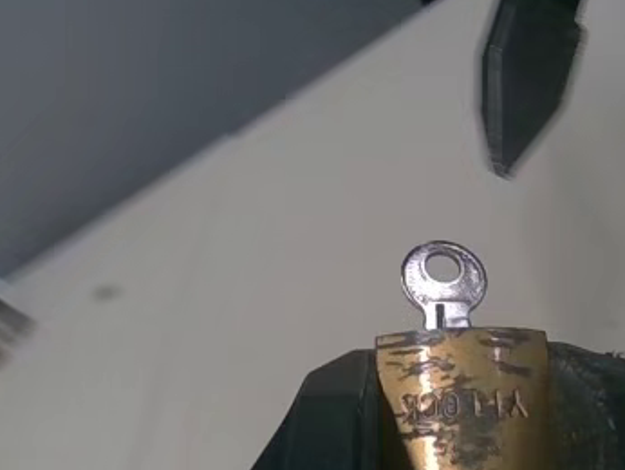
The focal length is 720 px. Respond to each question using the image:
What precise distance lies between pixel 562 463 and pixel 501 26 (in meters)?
0.117

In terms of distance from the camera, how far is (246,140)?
58.6cm

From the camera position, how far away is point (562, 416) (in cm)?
8.3

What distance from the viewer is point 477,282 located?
10.3cm

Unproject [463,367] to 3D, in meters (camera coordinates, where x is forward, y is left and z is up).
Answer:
(0.088, -0.019, -0.017)

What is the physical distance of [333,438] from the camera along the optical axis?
2.86 inches

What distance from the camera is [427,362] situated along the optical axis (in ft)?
0.296

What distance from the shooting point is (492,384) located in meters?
0.086

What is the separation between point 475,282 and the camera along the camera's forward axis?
0.103 meters

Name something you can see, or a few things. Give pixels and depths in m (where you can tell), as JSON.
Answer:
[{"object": "tiny yellow brass padlock", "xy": [465, 414], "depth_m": 0.085}, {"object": "small thin silver key", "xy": [443, 282]}]

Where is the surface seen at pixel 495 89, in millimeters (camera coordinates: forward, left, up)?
(167, -43, 34)

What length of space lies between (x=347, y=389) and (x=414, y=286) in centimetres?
2.5

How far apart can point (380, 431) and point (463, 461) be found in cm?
1.2

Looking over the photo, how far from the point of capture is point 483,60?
170 mm
